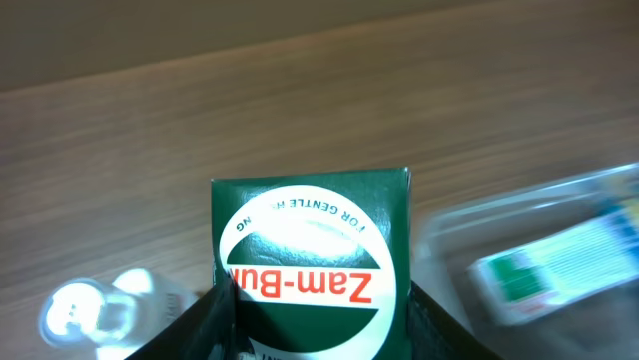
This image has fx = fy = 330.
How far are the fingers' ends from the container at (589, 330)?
roughly 29.1 centimetres

